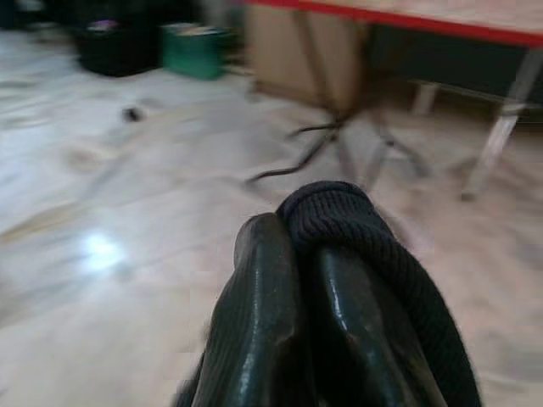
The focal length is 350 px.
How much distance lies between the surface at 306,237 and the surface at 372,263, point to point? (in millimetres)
Approx. 14 millimetres.
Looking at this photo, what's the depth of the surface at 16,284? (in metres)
Approx. 0.959 metres.
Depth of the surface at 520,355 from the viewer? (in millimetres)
Approx. 884 millimetres.
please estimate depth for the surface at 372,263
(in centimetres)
Approx. 6.9 centimetres.
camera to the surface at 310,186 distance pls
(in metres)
Approx. 0.087 metres.
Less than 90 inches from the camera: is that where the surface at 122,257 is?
Yes.
